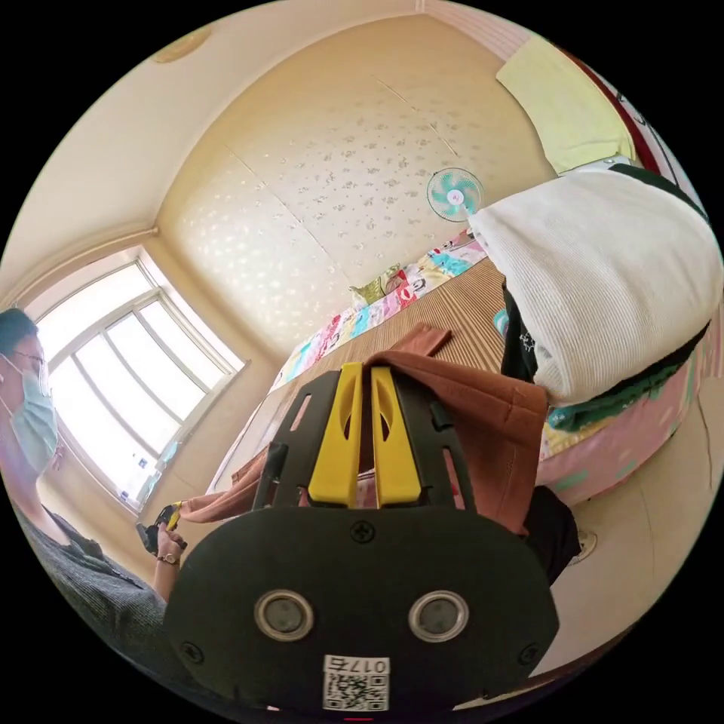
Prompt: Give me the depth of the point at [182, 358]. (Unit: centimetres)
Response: 170.7 centimetres, roughly.

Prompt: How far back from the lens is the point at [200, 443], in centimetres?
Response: 142.7 centimetres, roughly.

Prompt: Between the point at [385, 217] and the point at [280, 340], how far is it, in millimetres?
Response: Roughly 1615 millimetres.

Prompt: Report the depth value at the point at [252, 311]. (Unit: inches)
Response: It's about 80.3 inches away.

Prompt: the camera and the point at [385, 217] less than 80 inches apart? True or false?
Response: true

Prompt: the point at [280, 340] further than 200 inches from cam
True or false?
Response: false

